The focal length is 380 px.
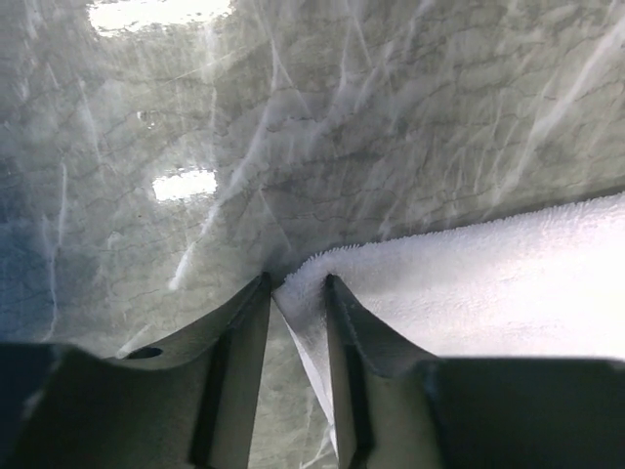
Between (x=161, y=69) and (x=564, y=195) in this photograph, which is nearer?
(x=161, y=69)

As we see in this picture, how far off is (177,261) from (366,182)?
2.99 inches

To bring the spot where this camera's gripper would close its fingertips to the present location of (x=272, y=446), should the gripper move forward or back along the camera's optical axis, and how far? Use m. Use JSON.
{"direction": "forward", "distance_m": 0.063}

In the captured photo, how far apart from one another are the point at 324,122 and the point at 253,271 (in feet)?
0.206

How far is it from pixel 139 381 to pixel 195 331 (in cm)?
4.5

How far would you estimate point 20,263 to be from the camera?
0.459ft

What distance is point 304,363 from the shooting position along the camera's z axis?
17.6 cm

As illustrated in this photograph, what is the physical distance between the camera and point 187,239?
0.139 meters

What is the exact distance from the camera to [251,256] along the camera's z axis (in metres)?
0.145

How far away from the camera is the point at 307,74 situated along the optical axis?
0.367 feet

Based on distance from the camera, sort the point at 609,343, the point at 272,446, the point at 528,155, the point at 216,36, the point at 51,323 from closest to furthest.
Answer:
the point at 216,36 < the point at 528,155 < the point at 51,323 < the point at 609,343 < the point at 272,446

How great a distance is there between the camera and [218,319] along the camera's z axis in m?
0.096

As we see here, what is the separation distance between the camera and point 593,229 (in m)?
0.142

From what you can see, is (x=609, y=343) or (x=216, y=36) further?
(x=609, y=343)

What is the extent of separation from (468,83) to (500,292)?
0.280ft

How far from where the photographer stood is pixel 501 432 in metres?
0.030

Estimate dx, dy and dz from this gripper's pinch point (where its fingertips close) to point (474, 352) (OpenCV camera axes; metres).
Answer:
(0.082, 0.036, 0.027)

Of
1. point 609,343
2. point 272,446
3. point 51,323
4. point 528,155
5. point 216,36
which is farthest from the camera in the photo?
point 272,446

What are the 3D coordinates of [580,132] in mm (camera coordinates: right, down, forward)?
(90, -35, 126)

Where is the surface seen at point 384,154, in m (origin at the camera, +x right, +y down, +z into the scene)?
(0.024, -0.027, 0.126)

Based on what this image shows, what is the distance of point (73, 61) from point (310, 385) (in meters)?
0.160

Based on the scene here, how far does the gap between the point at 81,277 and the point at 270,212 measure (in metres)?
0.078

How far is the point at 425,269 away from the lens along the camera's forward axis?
14.8 centimetres

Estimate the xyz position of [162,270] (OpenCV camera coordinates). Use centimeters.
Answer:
(-5.7, 1.3, 14.5)

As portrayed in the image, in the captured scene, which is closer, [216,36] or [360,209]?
[216,36]

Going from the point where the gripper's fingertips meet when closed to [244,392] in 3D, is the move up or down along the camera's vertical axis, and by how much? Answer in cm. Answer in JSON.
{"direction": "down", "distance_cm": 2.2}

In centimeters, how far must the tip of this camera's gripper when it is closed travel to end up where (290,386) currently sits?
6.7
